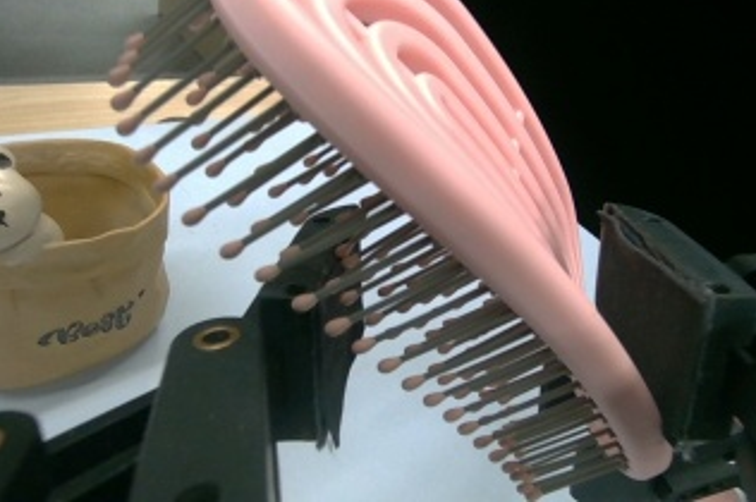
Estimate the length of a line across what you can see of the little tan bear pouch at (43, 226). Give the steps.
True size ≈ 9.8 cm
Endpoints: (39, 142), (51, 381)
Apparent size = √((51 - 39)² + (381 - 142)²) = 239 px
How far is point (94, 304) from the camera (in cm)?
20.1
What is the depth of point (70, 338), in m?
0.203
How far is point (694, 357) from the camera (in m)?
0.073
